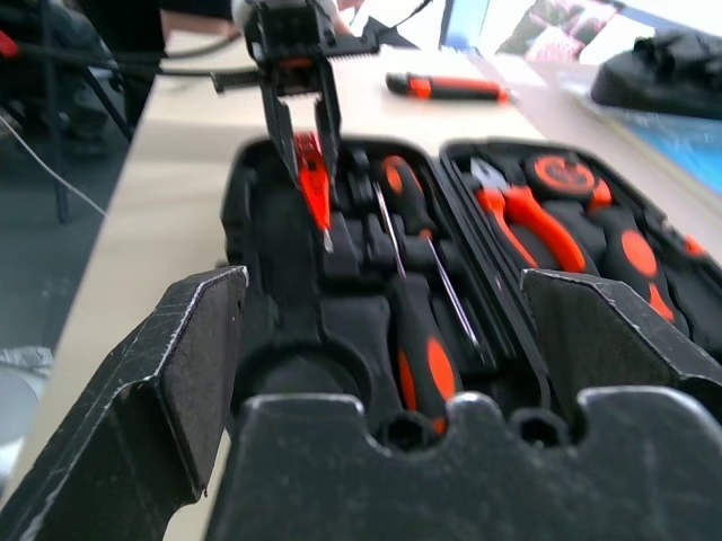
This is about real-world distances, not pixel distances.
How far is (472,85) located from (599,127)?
0.15m

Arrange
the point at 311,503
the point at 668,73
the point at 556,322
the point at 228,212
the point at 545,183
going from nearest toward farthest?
the point at 311,503
the point at 556,322
the point at 228,212
the point at 545,183
the point at 668,73

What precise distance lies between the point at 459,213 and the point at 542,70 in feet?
1.54

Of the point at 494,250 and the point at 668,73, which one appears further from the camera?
the point at 668,73

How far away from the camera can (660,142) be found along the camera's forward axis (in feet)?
1.47

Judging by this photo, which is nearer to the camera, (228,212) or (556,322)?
(556,322)

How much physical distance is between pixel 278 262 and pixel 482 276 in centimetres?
11.3

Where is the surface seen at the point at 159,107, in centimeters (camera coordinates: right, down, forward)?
(-18.1, -14.6, 40.7)

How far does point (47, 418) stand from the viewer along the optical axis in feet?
0.61

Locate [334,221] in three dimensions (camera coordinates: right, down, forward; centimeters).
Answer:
(-1.4, -2.7, 26.9)

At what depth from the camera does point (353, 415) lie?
0.171 ft

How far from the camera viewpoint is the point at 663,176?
0.42 metres

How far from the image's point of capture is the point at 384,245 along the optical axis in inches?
10.16

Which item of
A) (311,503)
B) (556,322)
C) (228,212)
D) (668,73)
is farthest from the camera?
(668,73)

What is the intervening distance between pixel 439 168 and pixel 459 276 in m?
0.11

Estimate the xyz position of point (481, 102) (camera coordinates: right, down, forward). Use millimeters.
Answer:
(144, -191, 517)

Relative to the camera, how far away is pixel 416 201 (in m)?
0.29

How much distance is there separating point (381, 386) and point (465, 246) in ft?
0.37

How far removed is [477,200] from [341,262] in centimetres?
12.0

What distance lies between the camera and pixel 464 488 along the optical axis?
4.3 centimetres

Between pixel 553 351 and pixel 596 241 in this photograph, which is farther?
pixel 596 241

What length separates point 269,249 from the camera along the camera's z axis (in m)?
0.25

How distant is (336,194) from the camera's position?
302mm
